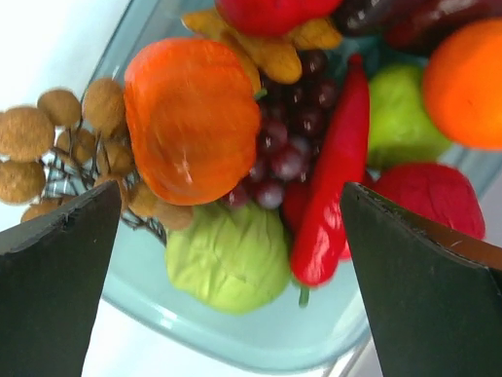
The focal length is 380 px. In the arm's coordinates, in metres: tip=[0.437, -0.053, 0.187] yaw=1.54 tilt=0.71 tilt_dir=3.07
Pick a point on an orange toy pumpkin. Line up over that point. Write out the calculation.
Orange toy pumpkin: at (191, 104)
Where the gripper would land: (228, 168)
Offset right in the image ≈ -0.017 m
Offset up in the image ≈ 0.031 m
Image right, in the arm's axes = (cos(yaw), sin(yaw)) = (cos(1.54), sin(1.54)) = (0.031, 1.000)
Image up, in the arm's axes = (-sin(yaw), cos(yaw)) = (-1.000, 0.031)
Move = offset right × image right + offset up × image up = -0.017 × (0.031, 1.000) + 0.031 × (-1.000, 0.031) = (-0.032, -0.016) m
Goal = tip + move = (0.437, -0.053) + (-0.032, -0.016) = (0.405, -0.069) m
Length of the move = √((-0.032)² + (-0.016)²) = 0.036 m
Lined up before the move (within 0.02 m)? 0.036 ≥ 0.02, so no
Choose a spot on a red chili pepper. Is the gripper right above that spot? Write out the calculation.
Red chili pepper: at (320, 240)
Where the gripper would land: (228, 168)
Offset right in the image ≈ 0.056 m
Offset up in the image ≈ -0.055 m
Image right, in the arm's axes = (cos(yaw), sin(yaw)) = (cos(1.54), sin(1.54)) = (0.031, 1.000)
Image up, in the arm's axes = (-sin(yaw), cos(yaw)) = (-1.000, 0.031)
Move = offset right × image right + offset up × image up = 0.056 × (0.031, 1.000) + (-0.055) × (-1.000, 0.031) = (0.057, 0.054) m
Goal = tip + move = (0.437, -0.053) + (0.057, 0.054) = (0.494, 0.001) m
Length of the move = √(0.057² + 0.054²) = 0.079 m
Lined up (within 0.02 m)? 0.079 ≥ 0.02, so no
